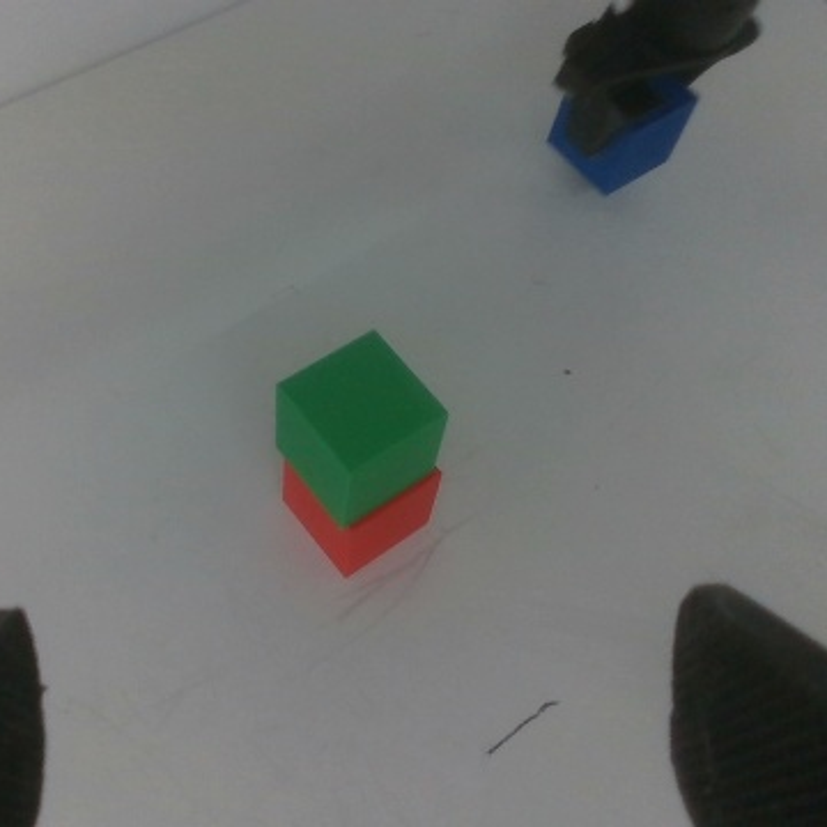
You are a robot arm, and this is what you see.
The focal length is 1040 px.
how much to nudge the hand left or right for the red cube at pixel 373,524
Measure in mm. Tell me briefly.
Around 15 millimeters right.
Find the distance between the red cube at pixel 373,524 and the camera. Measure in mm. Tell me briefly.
Around 447 millimeters.
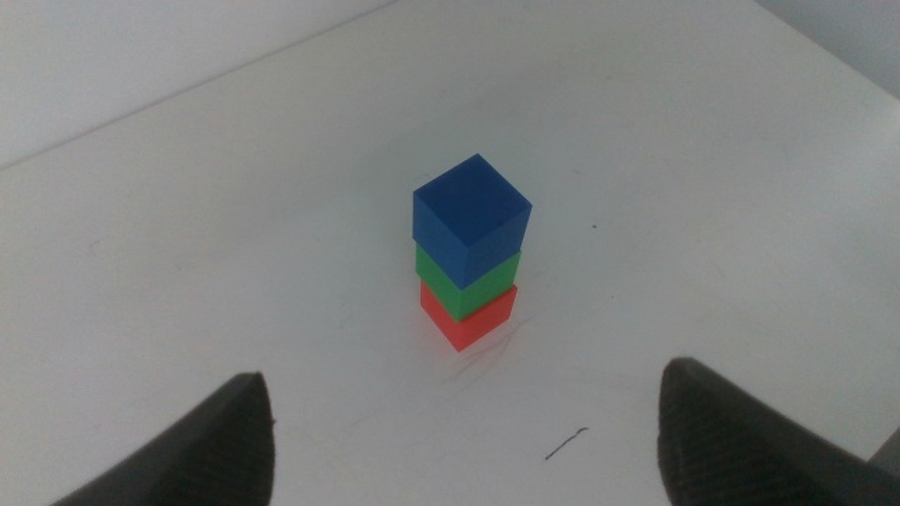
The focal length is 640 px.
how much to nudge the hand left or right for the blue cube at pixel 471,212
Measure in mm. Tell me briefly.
Around 9 millimeters right.
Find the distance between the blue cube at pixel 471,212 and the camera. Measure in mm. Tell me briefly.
Around 369 millimeters.
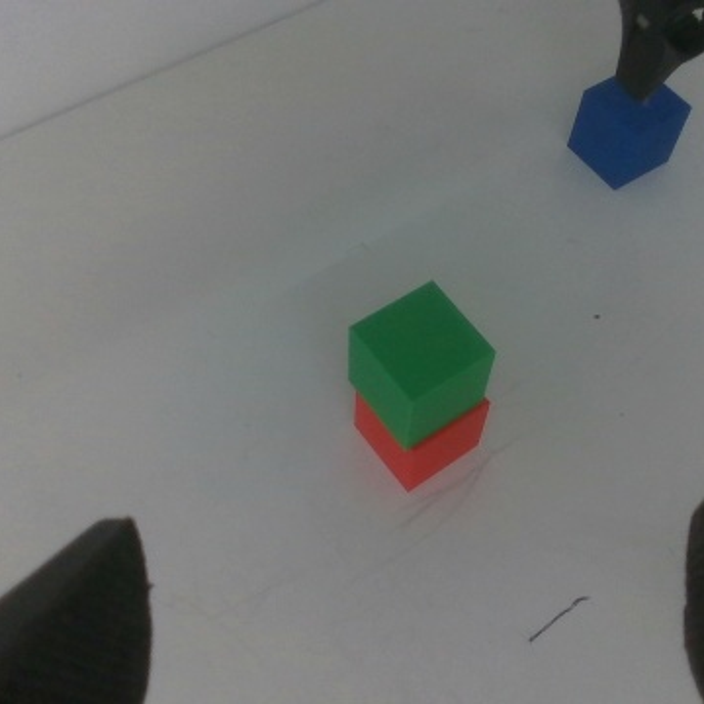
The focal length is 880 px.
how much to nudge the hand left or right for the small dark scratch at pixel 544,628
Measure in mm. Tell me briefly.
Around 72 millimeters right.
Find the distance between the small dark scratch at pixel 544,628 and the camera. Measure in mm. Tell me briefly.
Around 448 millimeters.
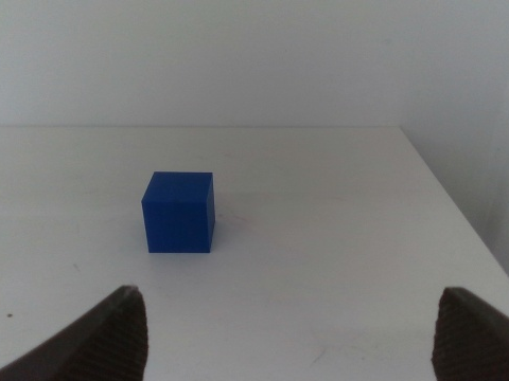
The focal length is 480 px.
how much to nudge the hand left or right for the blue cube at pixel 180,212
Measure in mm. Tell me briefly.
Around 78 millimeters left.
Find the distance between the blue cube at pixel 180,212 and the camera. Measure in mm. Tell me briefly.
Around 386 millimeters.
